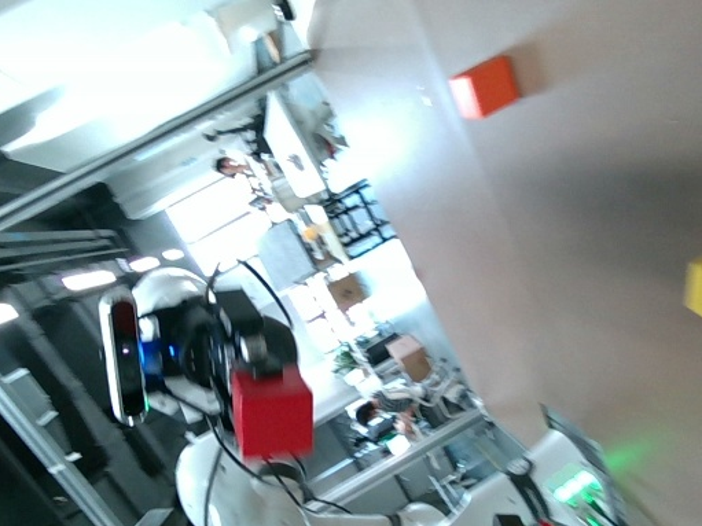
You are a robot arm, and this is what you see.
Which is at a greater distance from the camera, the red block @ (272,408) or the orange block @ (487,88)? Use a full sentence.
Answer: Seen from the camera, of the red block @ (272,408) and the orange block @ (487,88) the further one is the orange block.
